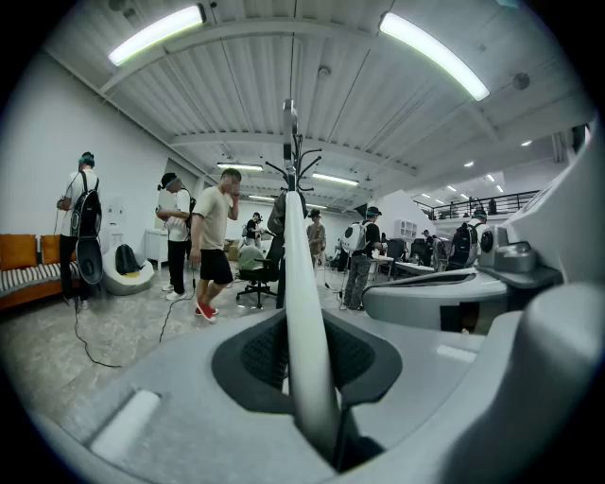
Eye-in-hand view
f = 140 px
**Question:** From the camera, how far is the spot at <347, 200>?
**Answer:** It's roughly 210.1 in from the lens.

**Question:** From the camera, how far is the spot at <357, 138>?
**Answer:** It's roughly 88.8 in from the lens.

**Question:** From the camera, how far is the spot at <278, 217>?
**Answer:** It's roughly 36.4 in from the lens.

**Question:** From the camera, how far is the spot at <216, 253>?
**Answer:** It's roughly 49.6 in from the lens.

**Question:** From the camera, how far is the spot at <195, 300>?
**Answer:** It's roughly 66.5 in from the lens.

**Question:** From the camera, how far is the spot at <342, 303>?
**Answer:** It's roughly 92.5 in from the lens.

